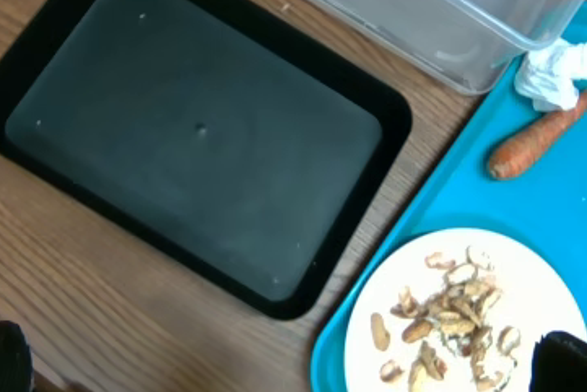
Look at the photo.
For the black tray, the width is 190 millimeters.
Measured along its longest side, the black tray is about 274 millimeters.
